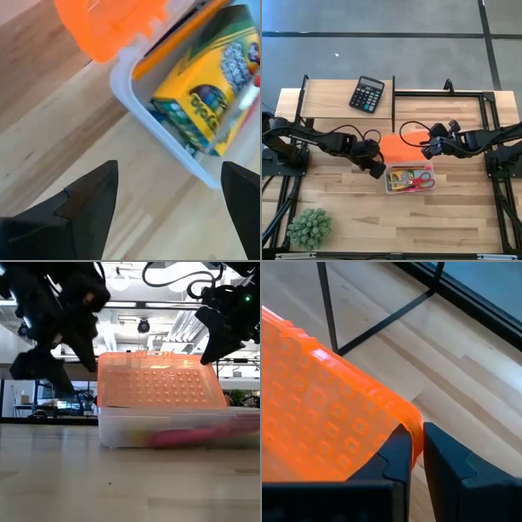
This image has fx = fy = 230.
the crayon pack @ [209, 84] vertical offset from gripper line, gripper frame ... Up: 0.029 metres
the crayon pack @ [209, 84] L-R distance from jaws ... Right: 0.032 metres
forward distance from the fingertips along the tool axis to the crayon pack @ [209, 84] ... 0.080 metres
